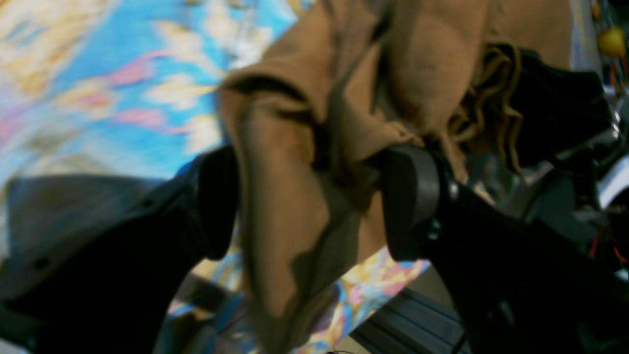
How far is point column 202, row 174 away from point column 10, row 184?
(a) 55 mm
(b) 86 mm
a
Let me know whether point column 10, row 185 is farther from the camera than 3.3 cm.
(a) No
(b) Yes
b
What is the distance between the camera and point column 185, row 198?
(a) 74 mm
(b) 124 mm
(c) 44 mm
a
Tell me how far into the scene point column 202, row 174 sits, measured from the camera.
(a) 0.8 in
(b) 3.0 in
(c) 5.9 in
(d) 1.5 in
b
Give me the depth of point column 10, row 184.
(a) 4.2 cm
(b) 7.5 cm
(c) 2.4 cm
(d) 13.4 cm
b
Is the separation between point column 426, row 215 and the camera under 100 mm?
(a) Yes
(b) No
a
